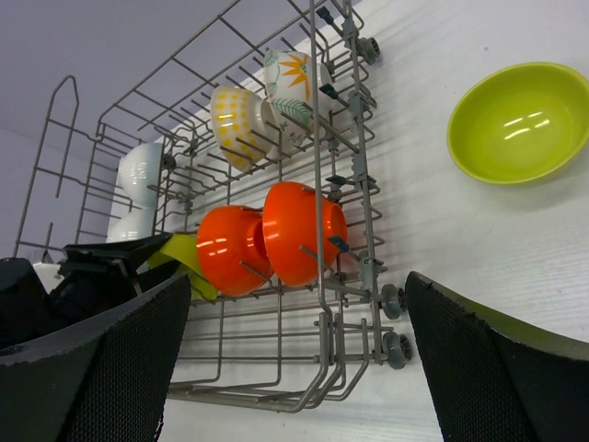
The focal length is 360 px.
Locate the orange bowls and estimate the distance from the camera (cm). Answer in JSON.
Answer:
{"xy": [299, 231], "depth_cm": 33.7}

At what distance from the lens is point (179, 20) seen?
589 mm

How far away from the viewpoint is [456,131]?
339 millimetres

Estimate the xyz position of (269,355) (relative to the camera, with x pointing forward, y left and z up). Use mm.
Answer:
(467, 42, -167)

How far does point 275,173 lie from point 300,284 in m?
0.220

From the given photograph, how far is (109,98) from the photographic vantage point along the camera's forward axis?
750 millimetres

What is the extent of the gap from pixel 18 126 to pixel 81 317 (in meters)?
0.708

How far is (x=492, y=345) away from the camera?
0.271 ft

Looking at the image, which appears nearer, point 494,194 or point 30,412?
point 30,412

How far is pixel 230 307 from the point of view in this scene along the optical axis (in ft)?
1.708

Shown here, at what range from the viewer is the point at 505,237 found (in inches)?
13.28

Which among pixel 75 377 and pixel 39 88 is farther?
pixel 39 88

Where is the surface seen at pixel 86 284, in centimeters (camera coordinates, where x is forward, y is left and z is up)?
(37.8, 22.7, -6.0)

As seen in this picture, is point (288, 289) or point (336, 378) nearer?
point (336, 378)

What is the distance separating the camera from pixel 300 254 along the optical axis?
34.0 cm

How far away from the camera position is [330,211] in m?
0.350

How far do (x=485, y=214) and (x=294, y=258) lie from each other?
19.2cm

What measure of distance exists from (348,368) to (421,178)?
0.227 m
